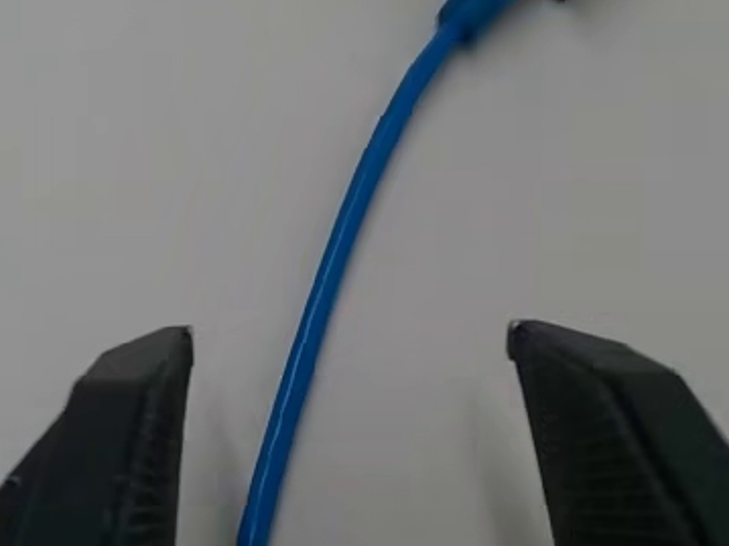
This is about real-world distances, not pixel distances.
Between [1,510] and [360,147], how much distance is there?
115mm

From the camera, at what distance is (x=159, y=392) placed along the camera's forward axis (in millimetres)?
77

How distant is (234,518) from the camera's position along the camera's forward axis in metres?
0.124

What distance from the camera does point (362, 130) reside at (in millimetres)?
168

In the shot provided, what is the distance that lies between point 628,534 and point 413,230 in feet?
0.306

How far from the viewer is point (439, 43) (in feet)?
0.571

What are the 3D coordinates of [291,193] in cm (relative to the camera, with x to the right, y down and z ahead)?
(-1.4, -1.5, 15.6)

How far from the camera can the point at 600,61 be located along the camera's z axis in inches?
7.60

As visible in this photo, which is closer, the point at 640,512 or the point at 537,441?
the point at 640,512

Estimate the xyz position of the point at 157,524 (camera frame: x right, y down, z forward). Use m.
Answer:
(-0.020, 0.024, 0.076)

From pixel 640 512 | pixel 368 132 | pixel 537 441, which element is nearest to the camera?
pixel 640 512

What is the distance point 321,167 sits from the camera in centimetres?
16.1

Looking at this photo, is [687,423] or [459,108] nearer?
[687,423]

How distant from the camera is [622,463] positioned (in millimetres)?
74

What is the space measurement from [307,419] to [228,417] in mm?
13

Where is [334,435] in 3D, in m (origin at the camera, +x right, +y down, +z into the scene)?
(-0.005, 0.027, 0.135)

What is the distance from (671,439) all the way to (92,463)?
0.050 metres

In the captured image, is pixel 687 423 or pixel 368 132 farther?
pixel 368 132

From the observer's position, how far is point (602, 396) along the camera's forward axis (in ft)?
0.256

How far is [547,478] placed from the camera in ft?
0.315

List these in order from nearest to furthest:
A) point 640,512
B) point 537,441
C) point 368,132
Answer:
point 640,512 < point 537,441 < point 368,132

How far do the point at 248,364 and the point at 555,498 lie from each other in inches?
2.45
